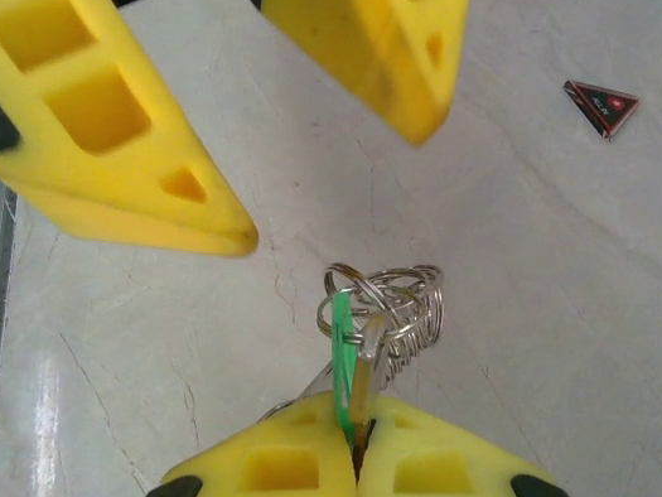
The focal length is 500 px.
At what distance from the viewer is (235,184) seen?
0.337m

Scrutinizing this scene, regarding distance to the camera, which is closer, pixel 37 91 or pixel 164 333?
pixel 37 91

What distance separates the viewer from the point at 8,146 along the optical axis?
6.5 centimetres

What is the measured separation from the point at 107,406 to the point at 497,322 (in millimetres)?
222

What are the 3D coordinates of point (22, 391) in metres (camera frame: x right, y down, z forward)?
(-0.155, 0.072, 0.253)

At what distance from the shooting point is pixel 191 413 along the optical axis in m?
0.255

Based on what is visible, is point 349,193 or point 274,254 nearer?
point 274,254

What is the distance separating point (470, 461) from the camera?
6.8 centimetres

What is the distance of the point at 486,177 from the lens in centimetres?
36.3

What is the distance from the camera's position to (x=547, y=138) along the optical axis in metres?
0.393

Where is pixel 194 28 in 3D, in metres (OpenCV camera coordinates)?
(-0.116, -0.188, 0.422)

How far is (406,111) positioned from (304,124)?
0.283 metres

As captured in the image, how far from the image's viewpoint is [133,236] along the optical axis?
0.254ft

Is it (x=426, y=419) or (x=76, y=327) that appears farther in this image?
(x=76, y=327)

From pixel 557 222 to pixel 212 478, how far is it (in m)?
0.336

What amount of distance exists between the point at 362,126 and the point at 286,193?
0.289ft

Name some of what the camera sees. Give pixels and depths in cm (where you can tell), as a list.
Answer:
- silver key [377, 356]
- triangle [602, 106]: 41.0 cm
- green tag [346, 350]
- keyring [386, 299]

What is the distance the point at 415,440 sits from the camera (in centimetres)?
7.3
